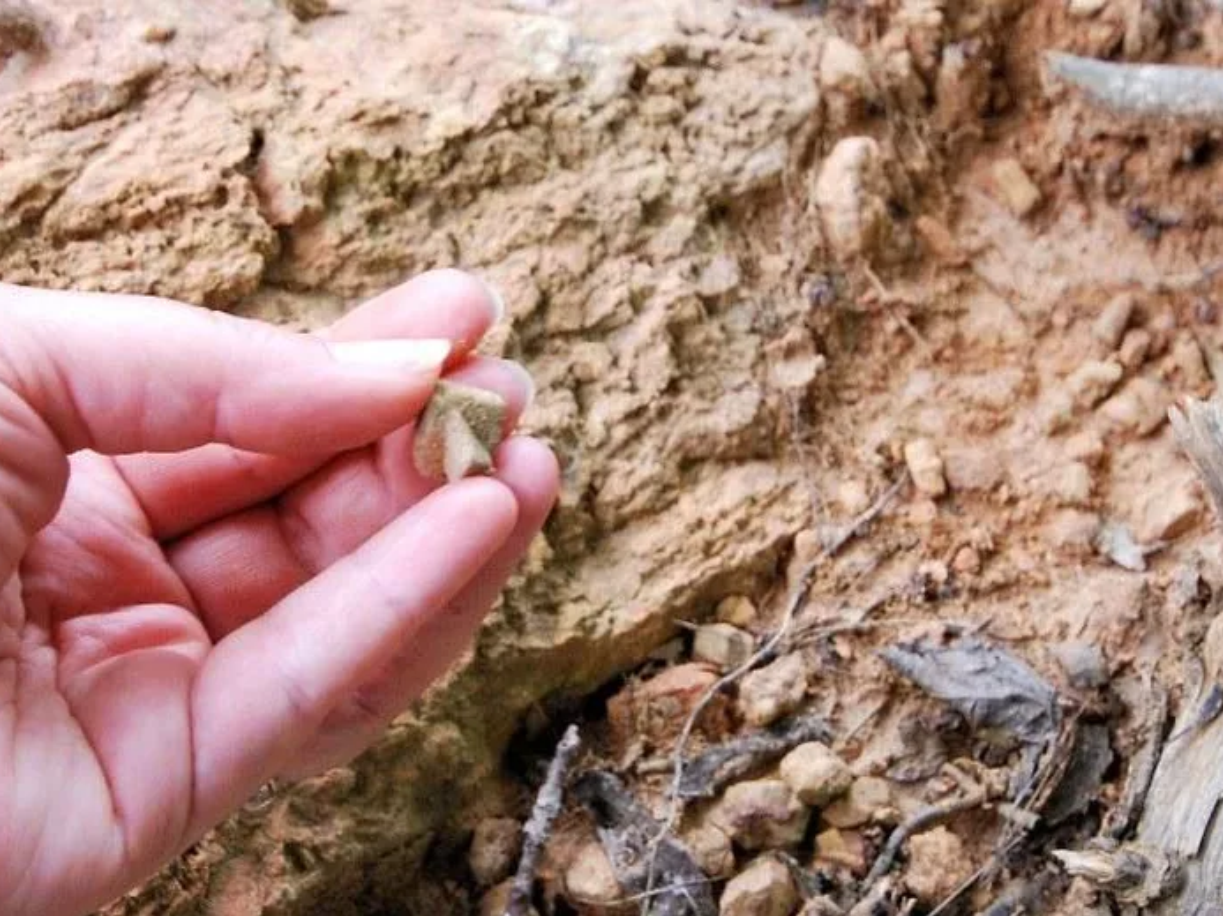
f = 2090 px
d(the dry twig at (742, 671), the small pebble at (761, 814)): 3.9 cm.
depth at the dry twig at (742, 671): 52.2 cm.
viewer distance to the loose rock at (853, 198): 56.6 cm.
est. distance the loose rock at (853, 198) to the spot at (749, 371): 5.7 cm.
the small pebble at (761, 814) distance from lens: 50.0 cm.
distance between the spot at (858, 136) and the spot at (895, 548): 12.3 cm.
